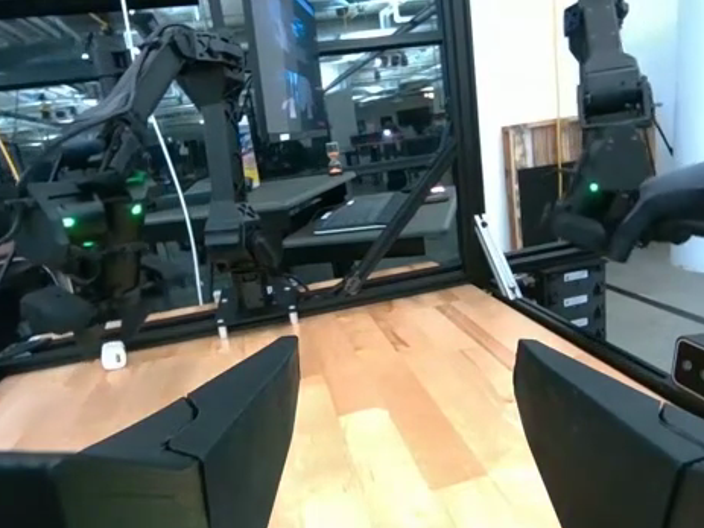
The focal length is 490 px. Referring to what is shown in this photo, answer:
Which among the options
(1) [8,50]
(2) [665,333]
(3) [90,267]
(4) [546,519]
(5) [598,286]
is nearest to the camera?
(4) [546,519]

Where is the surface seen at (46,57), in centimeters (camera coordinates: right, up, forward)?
(-194.0, 131.2, 314.5)

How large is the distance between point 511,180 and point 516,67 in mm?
724

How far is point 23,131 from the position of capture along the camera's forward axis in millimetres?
3171

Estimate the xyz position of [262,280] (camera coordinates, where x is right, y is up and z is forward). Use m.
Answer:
(-0.141, -0.027, 0.776)

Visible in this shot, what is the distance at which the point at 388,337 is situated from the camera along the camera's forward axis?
66.5cm

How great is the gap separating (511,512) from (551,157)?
329.0 centimetres

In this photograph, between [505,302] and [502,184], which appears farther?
[502,184]

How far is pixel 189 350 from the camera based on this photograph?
0.72 m

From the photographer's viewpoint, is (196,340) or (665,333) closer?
(196,340)

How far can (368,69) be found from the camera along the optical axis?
349.5cm

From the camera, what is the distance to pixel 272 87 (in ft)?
3.38

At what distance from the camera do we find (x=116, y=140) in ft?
1.68

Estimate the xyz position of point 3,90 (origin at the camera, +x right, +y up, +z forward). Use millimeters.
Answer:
(-2188, 1088, 3110)

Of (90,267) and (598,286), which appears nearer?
(90,267)

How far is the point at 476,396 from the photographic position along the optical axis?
1.601ft

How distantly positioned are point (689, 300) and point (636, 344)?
0.73 m

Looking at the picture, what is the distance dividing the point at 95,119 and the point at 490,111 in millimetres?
3115

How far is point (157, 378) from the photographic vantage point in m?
0.64

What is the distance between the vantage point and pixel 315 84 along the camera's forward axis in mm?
1397

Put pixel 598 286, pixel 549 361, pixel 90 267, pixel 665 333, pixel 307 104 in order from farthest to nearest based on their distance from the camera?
pixel 665 333, pixel 307 104, pixel 598 286, pixel 90 267, pixel 549 361

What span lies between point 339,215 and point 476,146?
0.49 metres

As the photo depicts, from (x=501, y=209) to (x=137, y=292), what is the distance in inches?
123.46
